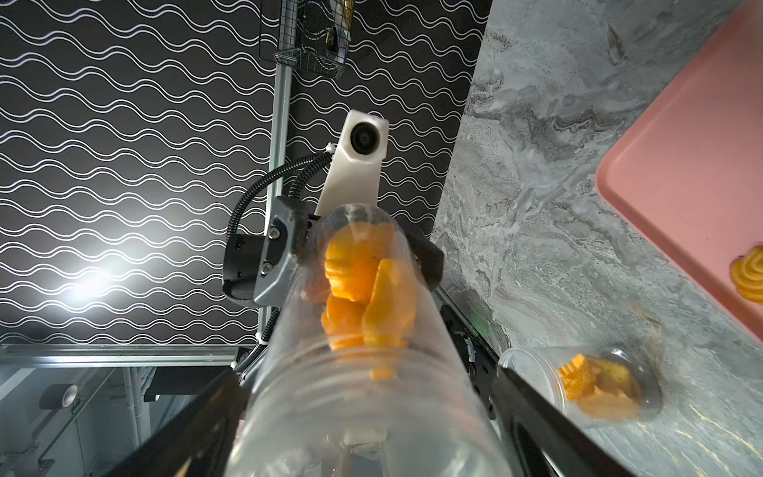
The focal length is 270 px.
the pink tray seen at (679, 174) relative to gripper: Right: 27.9 centimetres, up: 2.4 centimetres, forward: 17.8 centimetres.
